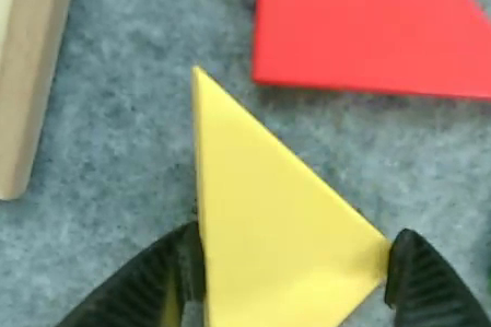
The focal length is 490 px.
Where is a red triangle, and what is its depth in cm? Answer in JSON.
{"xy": [363, 9], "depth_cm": 10.8}
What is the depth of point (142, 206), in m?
0.129
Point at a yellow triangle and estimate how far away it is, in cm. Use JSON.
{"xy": [292, 255], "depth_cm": 11.1}
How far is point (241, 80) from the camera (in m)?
0.122
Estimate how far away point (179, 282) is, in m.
0.106
